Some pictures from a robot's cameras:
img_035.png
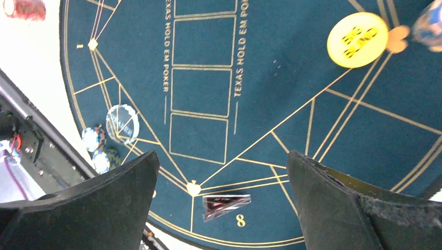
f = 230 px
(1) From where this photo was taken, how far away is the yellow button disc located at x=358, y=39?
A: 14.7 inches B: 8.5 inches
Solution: B
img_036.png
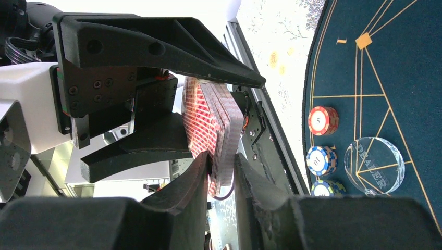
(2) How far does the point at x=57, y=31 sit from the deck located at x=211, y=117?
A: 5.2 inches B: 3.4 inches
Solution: B
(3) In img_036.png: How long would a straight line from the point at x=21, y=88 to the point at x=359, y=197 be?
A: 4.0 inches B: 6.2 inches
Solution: B
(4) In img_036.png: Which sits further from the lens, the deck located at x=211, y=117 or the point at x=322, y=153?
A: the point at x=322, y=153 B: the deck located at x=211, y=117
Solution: A
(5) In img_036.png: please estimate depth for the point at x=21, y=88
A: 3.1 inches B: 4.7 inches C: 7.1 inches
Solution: B
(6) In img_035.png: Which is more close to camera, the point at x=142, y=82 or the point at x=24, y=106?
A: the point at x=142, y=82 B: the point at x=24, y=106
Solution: A
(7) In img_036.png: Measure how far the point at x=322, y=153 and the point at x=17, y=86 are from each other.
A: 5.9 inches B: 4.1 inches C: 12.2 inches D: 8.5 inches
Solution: C
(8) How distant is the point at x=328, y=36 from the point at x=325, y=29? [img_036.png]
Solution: 0.5 inches
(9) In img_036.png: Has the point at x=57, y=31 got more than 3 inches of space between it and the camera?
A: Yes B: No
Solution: A
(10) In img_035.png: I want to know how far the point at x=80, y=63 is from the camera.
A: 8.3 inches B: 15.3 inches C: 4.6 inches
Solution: B
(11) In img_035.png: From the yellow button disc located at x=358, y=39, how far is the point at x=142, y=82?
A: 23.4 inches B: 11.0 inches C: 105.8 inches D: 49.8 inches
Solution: B
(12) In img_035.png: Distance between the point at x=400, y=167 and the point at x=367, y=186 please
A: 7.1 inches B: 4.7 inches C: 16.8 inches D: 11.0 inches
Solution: A
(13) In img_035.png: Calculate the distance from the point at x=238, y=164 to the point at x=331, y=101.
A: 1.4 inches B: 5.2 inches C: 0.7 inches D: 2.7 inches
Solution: B
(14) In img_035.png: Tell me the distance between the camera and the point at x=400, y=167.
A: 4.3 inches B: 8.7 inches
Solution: B
